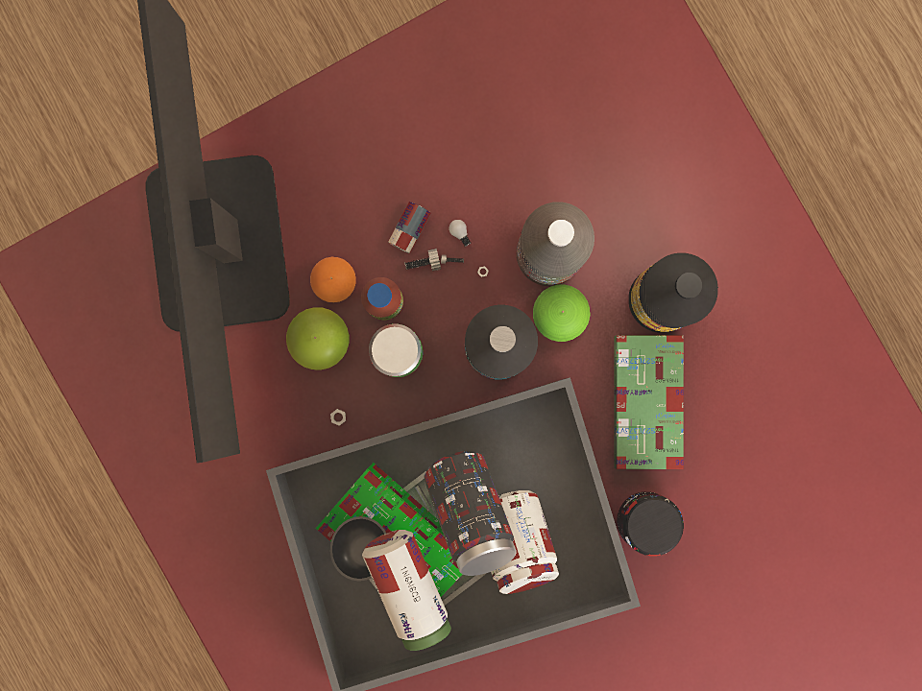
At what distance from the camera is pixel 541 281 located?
2.467 m

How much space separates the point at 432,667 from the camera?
2399mm

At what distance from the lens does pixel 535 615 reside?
99.09 inches

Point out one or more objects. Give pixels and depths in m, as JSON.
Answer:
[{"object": "box", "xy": [648, 402], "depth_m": 2.490}, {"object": "bowl", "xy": [353, 546], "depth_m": 2.458}]

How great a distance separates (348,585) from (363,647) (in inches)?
3.27

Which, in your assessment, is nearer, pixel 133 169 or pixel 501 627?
pixel 501 627

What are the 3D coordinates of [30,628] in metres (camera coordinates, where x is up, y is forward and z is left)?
(-0.489, 3.308, 0.744)

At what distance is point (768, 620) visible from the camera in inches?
99.18

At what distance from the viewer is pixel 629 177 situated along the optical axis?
8.321ft

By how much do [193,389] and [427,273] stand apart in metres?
0.521

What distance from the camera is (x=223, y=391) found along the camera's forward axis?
235.1 cm

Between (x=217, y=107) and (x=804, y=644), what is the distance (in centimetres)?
144.5

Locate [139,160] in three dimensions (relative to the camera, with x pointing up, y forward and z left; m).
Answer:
(0.322, 3.331, 0.559)

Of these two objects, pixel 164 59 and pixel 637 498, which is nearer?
pixel 164 59

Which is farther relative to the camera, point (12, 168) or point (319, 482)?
point (12, 168)

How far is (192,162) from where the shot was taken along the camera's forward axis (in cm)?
234.5

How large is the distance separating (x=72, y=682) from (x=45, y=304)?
1.009 m

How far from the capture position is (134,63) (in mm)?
3336
